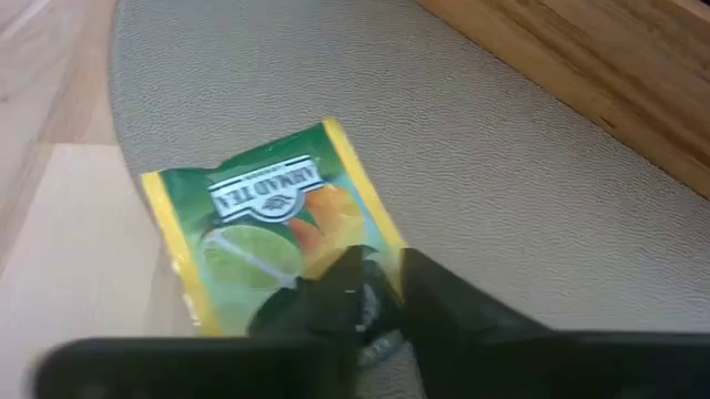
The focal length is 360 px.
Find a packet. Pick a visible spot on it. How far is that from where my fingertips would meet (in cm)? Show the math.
Where the fingertips would meet: pixel (386, 263), depth: about 10.9 cm
Packet: pixel (262, 216), depth: about 10.0 cm
Ahead = object depth - fingertip depth = 10.0 - 10.9 = -0.9 cm
Right of the fingertips: about -3.5 cm
Down from the fingertips: about -1.4 cm
Straight-line distance = sqrt(ahead^2 + right^2 + down^2) = sqrt((-0.9)^2 + (-3.5)^2 + (-1.4)^2) = 3.9 cm
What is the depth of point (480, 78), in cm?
14.9
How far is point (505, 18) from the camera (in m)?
0.15
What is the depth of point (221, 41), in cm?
14.0
